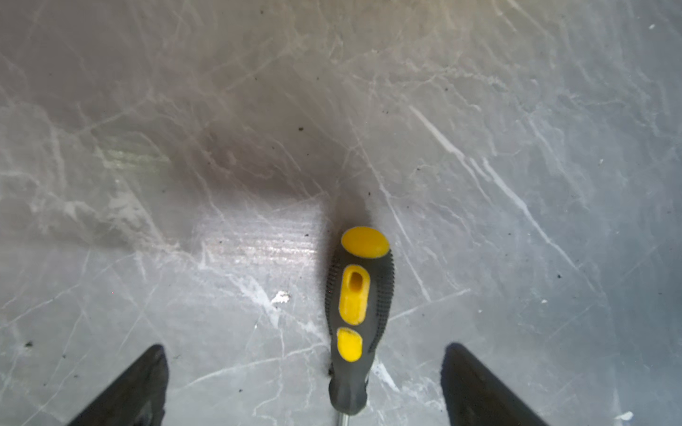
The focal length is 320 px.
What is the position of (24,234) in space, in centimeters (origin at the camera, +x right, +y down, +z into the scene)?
(-11.7, 0.8, 10.7)

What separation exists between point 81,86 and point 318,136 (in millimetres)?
83

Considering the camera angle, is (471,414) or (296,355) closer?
(471,414)

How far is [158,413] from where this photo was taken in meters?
0.089

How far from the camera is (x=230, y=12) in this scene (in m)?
0.098

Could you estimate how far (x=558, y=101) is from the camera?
0.466 feet

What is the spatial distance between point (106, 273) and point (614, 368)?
0.285 metres

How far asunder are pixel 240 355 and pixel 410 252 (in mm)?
90

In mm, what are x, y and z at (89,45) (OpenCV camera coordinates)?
(-82, -51, 91)

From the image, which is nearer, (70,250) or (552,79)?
(70,250)

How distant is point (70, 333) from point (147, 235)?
53 millimetres

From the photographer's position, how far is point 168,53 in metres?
0.098

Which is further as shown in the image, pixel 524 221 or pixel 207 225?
pixel 524 221

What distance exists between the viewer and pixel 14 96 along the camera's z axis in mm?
91

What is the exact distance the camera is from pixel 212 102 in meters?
0.107

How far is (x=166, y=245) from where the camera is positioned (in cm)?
12.2

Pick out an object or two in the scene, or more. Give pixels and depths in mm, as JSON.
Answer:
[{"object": "screwdriver", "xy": [357, 321], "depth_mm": 124}]

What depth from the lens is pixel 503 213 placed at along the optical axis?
0.157 m
